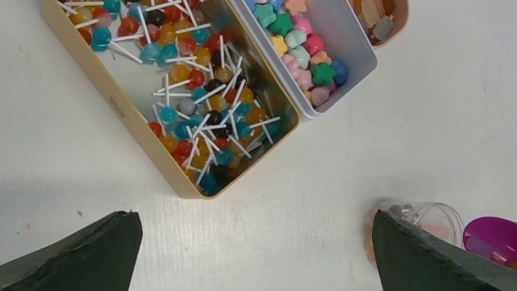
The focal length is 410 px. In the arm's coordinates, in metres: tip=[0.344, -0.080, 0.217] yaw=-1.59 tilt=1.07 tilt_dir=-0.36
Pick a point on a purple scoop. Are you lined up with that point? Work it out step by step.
Purple scoop: at (515, 239)
Going straight down, the gripper lands at: (126, 213)
Gap right in the image ≈ 0.335 m
Gap up in the image ≈ -0.025 m
Image right, in the arm's axes = (cos(yaw), sin(yaw)) = (cos(-1.59), sin(-1.59)) = (-0.019, -1.000)
Image up, in the arm's axes = (-sin(yaw), cos(yaw)) = (1.000, -0.019)
Move = gap right × image right + gap up × image up = 0.335 × (-0.019, -1.000) + (-0.025) × (1.000, -0.019) = (-0.031, -0.335) m
Goal = tip + move = (0.344, -0.080) + (-0.031, -0.335) = (0.313, -0.415) m
Length of the move = √((-0.031)² + (-0.335)²) = 0.336 m
Lined up (within 0.02 m)? 0.336 ≥ 0.02, so no
